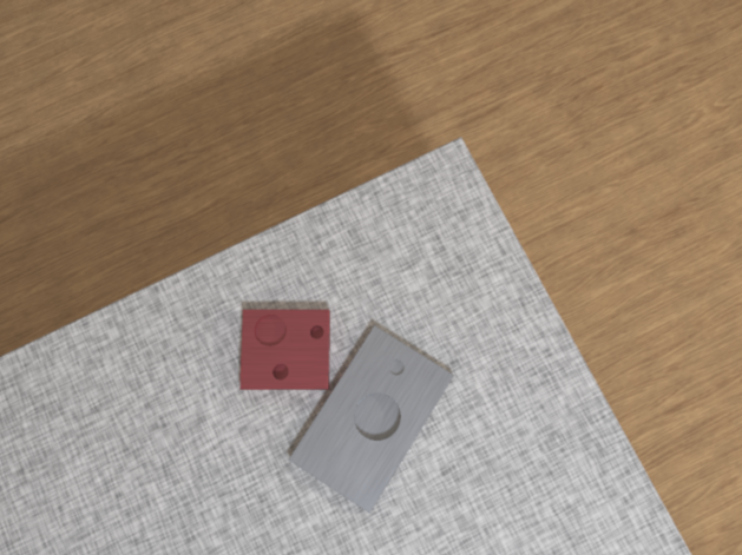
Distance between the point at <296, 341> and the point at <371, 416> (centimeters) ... 11
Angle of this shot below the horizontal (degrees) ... 78
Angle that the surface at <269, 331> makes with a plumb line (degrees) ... 90
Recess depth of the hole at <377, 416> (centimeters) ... 1
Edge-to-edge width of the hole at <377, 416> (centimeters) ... 5
